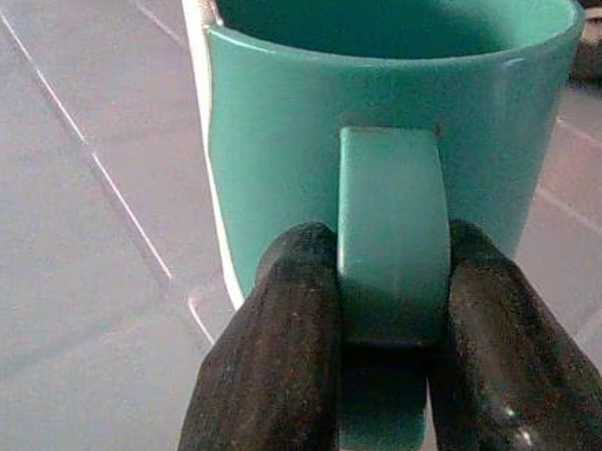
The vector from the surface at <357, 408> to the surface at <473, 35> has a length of 4.7 in.
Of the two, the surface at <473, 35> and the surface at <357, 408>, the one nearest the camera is the surface at <357, 408>.
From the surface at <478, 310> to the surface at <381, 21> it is 4.8 in.
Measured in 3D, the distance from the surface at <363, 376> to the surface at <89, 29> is 15.8 in.
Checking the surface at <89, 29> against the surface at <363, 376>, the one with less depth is the surface at <363, 376>.
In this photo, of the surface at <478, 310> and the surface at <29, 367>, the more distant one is the surface at <29, 367>.
